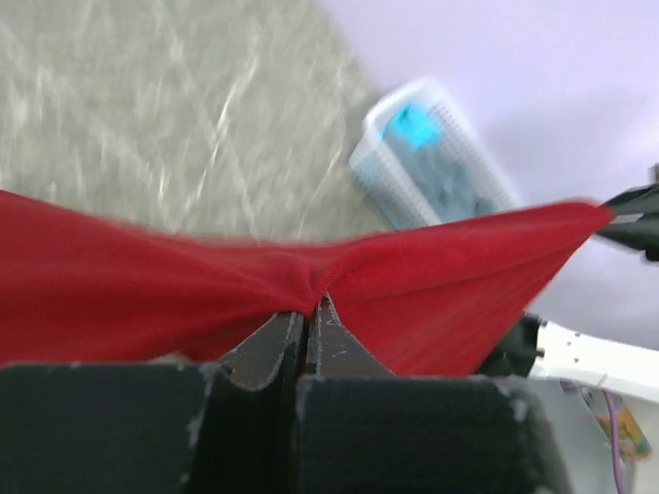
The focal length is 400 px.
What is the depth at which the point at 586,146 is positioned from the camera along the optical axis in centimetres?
65.3

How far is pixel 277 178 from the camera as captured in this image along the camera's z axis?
56.6cm

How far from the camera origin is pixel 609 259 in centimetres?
71.9

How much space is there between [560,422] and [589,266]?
1.008 feet

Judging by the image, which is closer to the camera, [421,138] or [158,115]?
[158,115]

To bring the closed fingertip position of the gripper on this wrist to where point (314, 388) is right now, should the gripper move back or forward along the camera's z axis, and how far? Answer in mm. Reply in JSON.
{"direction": "back", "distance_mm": 117}

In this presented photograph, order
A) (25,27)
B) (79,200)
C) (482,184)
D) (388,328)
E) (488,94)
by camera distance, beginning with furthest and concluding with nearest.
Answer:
(482,184) > (488,94) > (25,27) > (79,200) > (388,328)

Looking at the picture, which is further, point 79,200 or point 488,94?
point 488,94

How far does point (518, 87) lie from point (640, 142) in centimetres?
20.2

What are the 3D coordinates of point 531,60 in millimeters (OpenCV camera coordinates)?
(329, -306, 644)

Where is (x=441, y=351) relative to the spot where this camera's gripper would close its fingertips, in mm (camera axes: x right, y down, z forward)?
(69, 39, 76)

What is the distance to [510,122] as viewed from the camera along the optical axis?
0.705 m

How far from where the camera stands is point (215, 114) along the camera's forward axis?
0.541 m

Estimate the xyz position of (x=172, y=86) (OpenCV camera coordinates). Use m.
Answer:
(-0.200, -0.210, 0.515)

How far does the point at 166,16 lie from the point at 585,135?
0.662 m

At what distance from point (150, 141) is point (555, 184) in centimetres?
65.5

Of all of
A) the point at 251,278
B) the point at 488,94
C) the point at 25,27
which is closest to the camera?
the point at 251,278

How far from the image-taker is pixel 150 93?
0.494 meters

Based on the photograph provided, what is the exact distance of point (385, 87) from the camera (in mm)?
806

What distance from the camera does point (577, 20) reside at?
1.934ft

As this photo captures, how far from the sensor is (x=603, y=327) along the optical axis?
0.782 meters

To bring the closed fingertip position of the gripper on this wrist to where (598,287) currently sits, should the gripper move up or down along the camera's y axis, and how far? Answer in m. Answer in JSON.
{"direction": "down", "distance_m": 0.054}

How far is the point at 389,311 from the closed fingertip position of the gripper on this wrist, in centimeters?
6.4

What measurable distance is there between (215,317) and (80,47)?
466mm

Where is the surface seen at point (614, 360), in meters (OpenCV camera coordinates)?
(0.353, 0.137, 0.491)

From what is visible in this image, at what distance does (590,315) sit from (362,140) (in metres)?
0.578

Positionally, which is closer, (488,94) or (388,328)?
(388,328)
